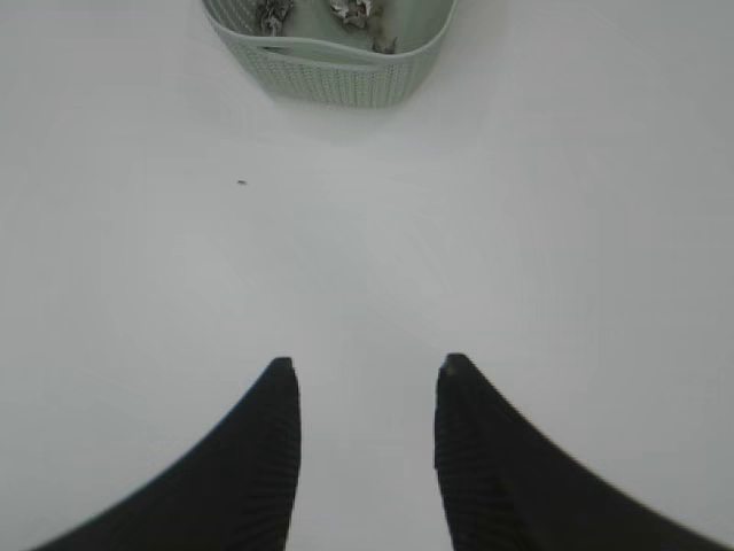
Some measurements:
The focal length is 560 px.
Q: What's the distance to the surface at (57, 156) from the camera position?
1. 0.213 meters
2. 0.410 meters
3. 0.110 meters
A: 2.
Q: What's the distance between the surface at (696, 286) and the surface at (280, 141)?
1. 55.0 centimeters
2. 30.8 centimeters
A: 2.
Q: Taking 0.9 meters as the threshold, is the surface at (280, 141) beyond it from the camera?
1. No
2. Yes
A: 1.
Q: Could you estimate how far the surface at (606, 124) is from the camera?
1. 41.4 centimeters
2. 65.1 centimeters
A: 1.
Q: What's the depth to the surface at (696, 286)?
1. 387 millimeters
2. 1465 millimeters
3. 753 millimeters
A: 1.
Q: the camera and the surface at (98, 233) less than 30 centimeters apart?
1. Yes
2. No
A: 2.
